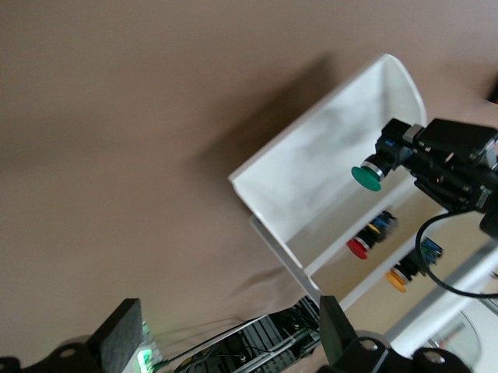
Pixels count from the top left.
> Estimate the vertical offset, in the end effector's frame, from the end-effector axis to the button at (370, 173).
up 2.5 inches
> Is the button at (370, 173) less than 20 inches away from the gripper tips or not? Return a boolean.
true
